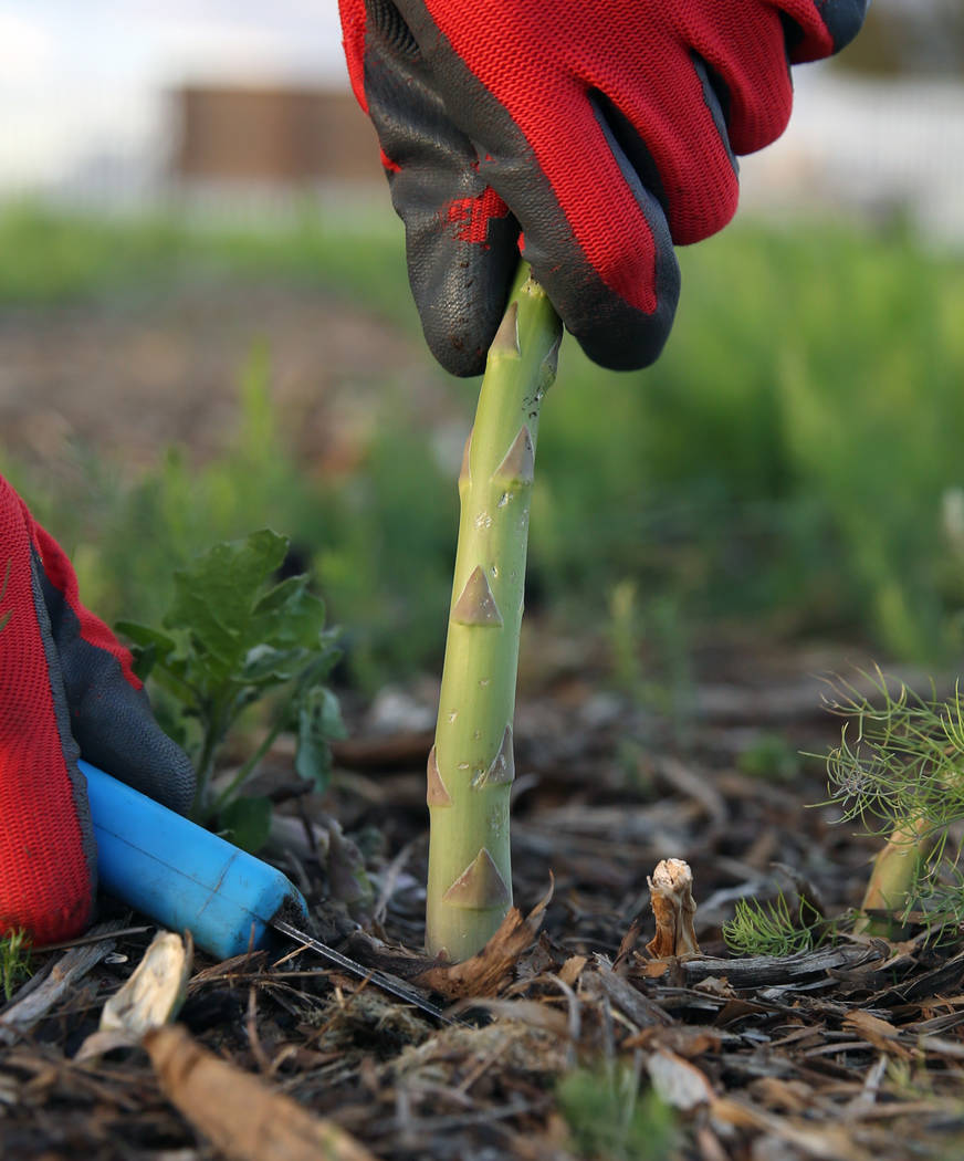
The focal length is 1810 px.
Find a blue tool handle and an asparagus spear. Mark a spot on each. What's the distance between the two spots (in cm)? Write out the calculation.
Blue tool handle: pixel (184, 871), depth ~ 40.2 cm
Asparagus spear: pixel (489, 636), depth ~ 40.3 cm
Difference across the image ~ 8.6 cm
Depth difference = 40.3 - 40.2 = 0.1 cm
Total distance = sqrt(difference across the image**2 + depth difference**2) = sqrt(8.6**2 + 0.1**2) = 8.6 cm
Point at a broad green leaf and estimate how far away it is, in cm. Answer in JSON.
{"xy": [224, 598], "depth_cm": 44.6}
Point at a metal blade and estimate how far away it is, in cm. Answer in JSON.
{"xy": [364, 973], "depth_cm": 39.7}
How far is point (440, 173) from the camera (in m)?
0.412
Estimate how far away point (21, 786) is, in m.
0.392
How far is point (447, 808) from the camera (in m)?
0.406
